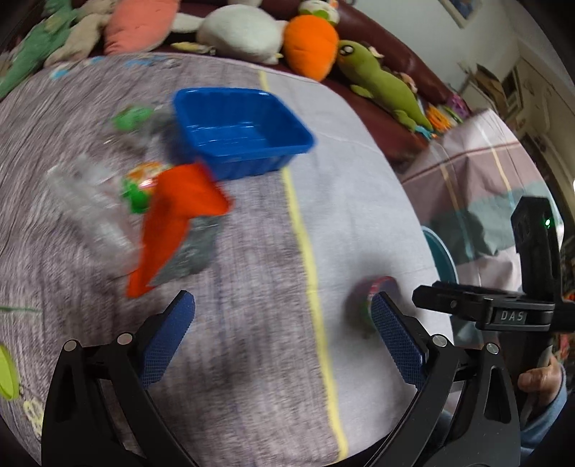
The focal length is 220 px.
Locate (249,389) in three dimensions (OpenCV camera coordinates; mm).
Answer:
(-24, 117, 135)

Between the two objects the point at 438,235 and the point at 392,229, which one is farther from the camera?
the point at 438,235

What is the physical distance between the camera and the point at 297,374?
15.6cm

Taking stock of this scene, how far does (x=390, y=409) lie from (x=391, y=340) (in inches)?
7.03

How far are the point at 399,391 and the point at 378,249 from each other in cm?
18.2

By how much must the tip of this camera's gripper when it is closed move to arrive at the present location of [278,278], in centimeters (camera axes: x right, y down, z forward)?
(-0.3, 0.4, 6.1)

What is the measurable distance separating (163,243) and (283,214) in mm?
135

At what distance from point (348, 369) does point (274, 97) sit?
1.069 feet

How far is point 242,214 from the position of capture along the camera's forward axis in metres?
0.211

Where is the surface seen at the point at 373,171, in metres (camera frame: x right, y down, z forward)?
(0.163, -0.110, 0.358)

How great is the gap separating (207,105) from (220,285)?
0.673 feet

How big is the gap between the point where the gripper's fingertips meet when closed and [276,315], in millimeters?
54

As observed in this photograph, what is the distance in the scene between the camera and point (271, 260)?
0.197m

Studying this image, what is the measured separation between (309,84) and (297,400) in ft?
1.943

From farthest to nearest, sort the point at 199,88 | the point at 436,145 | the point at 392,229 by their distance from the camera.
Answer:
the point at 436,145 → the point at 392,229 → the point at 199,88

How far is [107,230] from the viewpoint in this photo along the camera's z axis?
100mm

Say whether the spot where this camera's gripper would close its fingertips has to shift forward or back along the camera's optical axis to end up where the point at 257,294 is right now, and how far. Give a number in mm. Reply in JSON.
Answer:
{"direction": "forward", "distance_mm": 46}

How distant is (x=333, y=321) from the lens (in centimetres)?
19.1

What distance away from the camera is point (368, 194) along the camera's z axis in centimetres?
31.3

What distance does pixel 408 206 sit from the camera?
35.8cm

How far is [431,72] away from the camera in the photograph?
3.328 feet

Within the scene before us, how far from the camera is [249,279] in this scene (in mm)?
180

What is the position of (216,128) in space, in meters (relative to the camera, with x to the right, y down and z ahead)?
(-0.085, -0.136, 0.255)

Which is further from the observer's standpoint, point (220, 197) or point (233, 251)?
point (233, 251)

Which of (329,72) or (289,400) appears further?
(329,72)

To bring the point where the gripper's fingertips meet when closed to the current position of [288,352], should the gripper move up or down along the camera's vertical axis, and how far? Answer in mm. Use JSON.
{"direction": "down", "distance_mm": 63}

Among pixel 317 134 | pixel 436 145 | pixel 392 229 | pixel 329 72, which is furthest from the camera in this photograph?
pixel 329 72
